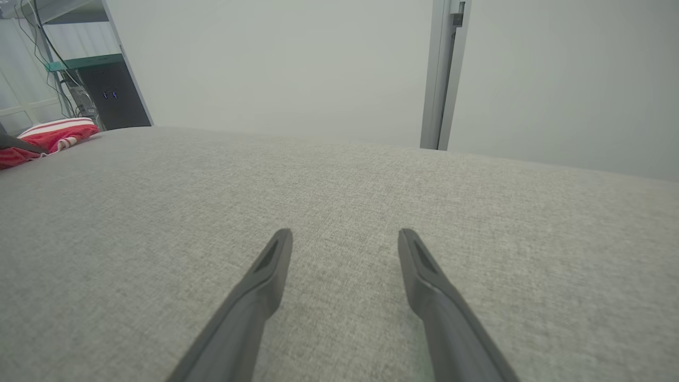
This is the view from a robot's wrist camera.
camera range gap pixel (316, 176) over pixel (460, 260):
8.4 centimeters
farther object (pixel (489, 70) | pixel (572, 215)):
pixel (489, 70)
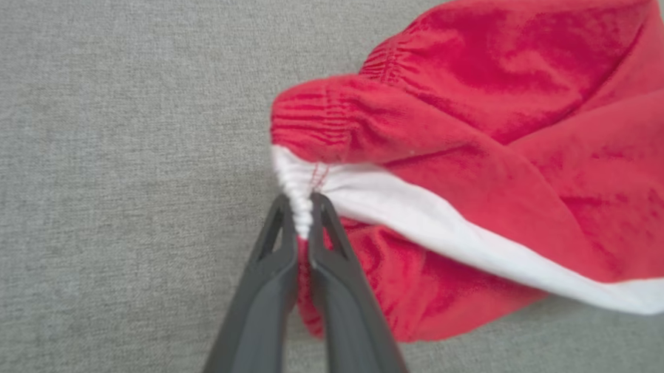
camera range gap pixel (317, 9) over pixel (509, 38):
4.3 centimeters
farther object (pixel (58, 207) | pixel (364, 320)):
pixel (58, 207)
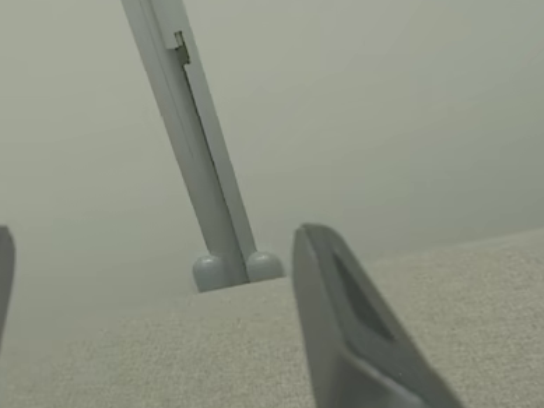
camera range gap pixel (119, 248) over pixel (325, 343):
73.1 centimeters
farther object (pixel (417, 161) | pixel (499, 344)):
pixel (417, 161)
